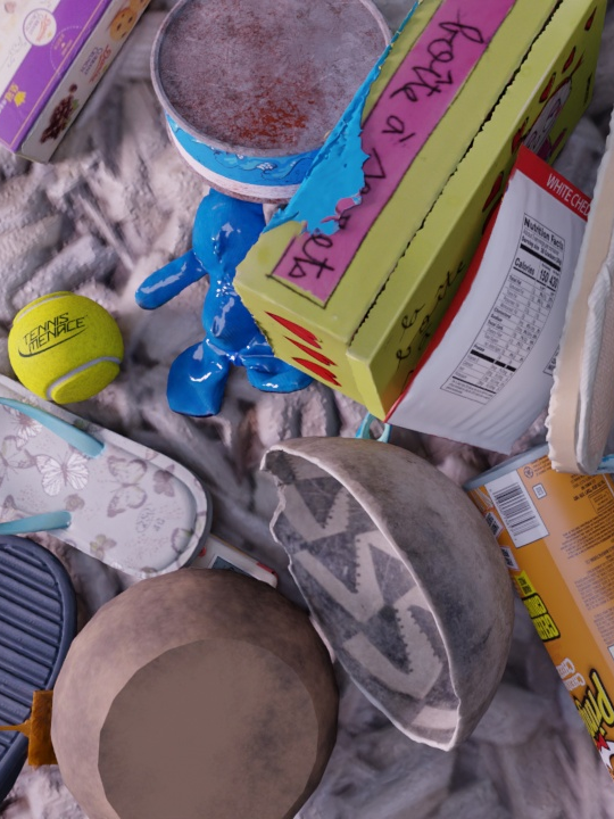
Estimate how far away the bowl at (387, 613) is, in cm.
55.2
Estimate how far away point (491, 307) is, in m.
0.519
